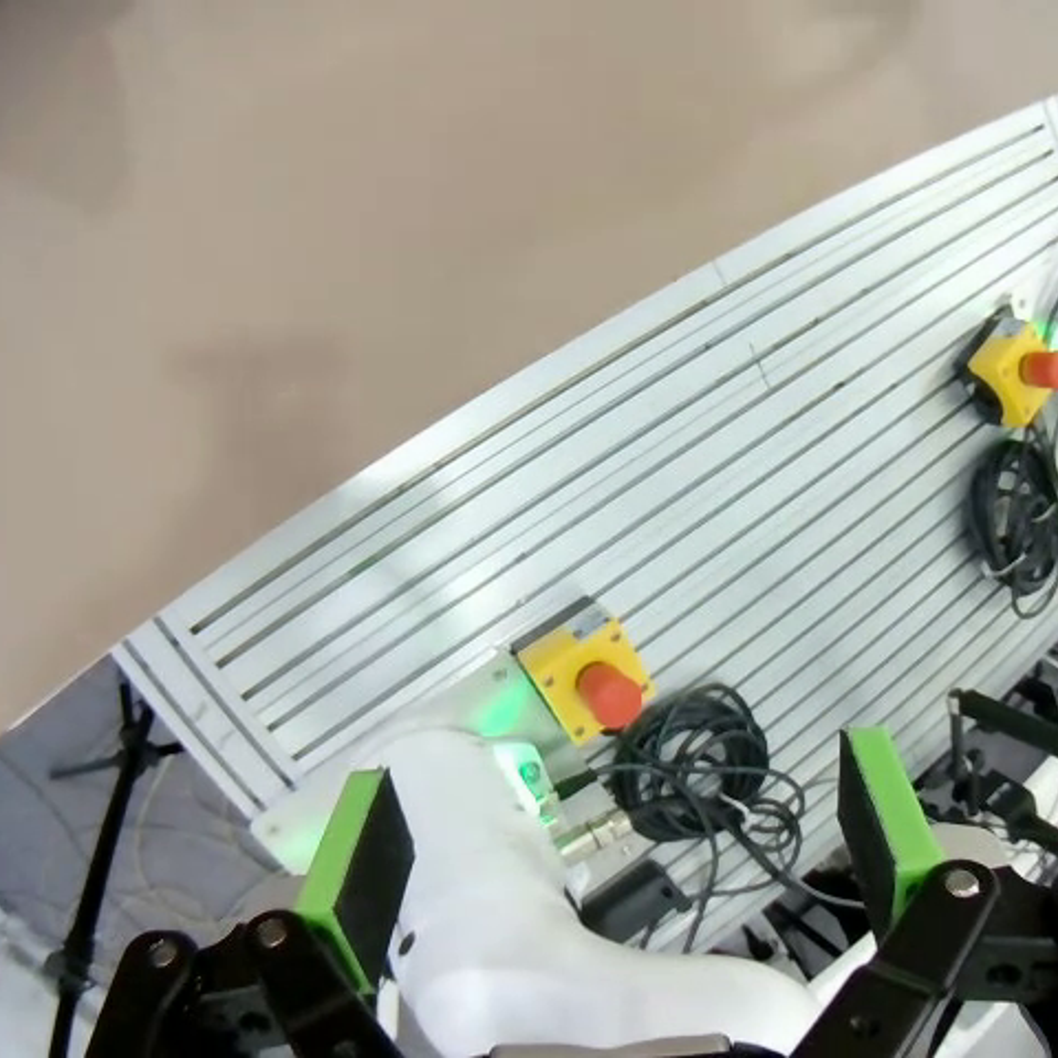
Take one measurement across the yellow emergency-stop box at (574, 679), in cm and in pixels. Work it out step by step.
Physical size ≈ 7.2 cm
Endpoints: (545, 699), (630, 643)
Size in the image = √((630 - 545)² + (699 - 643)²) = 102 px
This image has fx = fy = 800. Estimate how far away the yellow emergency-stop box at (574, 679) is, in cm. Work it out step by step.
Distance from the camera = focal length · physical size / size in the image = 800 · 7.2 / 102 = 56.5 cm
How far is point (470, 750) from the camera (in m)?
0.563
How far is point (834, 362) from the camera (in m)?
0.655
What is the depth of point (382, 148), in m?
0.357
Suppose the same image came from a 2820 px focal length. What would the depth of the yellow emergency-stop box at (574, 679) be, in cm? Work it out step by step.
Distance from the camera = focal length · physical size / size in the image = 2820 · 7.2 / 102 = 199.1 cm
